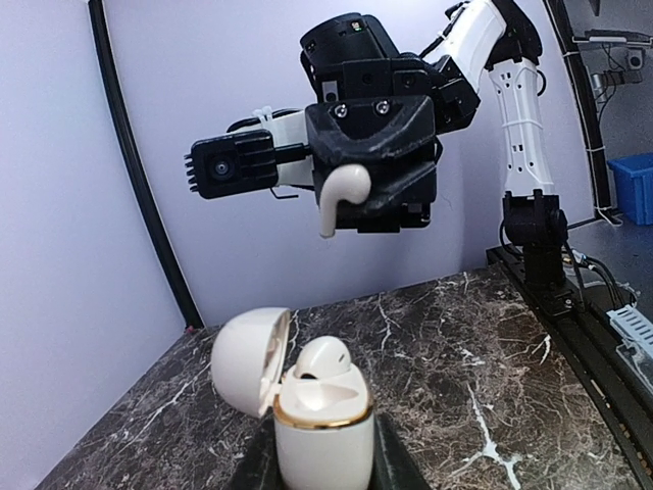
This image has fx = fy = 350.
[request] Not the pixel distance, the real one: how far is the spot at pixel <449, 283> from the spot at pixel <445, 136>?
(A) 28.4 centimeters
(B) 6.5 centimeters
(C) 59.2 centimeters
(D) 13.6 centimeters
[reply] (A)
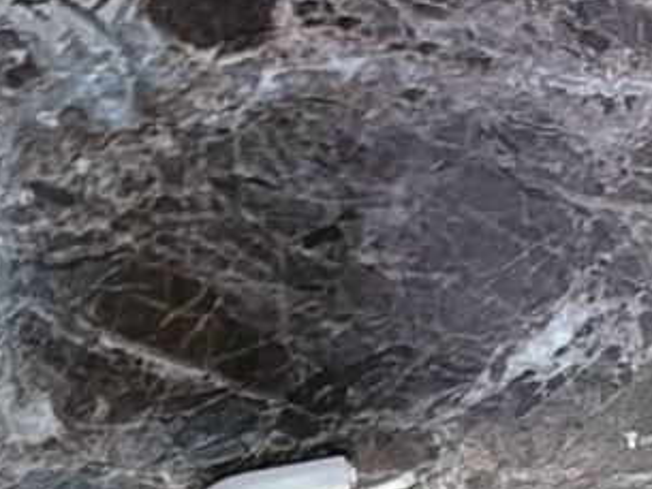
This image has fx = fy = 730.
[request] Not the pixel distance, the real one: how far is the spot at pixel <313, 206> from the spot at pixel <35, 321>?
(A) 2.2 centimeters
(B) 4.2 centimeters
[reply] (B)
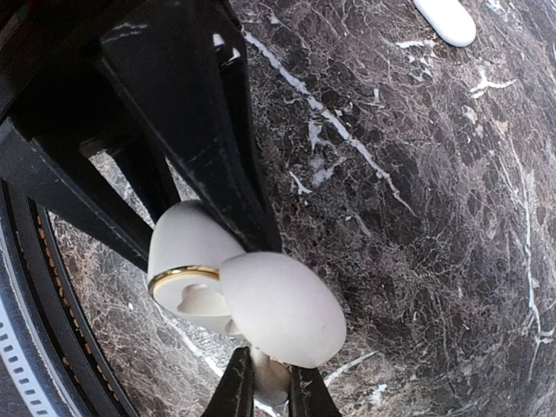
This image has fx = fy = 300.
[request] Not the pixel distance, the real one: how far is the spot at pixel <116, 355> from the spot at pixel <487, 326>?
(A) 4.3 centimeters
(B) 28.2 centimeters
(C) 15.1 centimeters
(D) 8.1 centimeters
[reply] (B)
